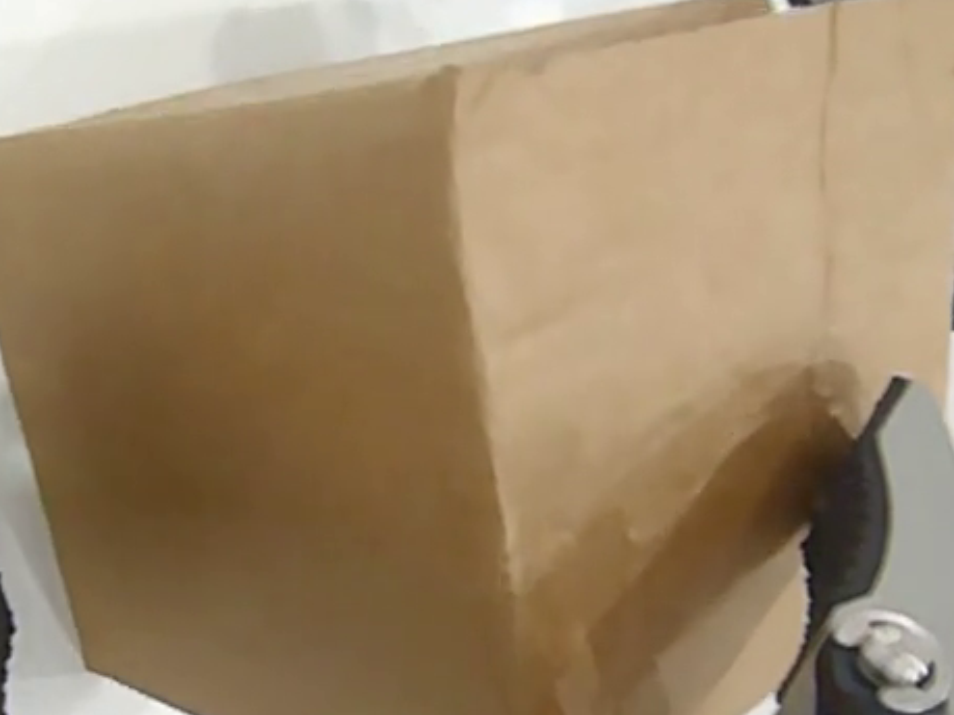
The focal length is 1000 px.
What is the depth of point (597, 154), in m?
0.088
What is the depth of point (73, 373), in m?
0.125
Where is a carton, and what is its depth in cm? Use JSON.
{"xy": [402, 391], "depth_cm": 8.8}
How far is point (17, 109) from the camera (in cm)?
13.8
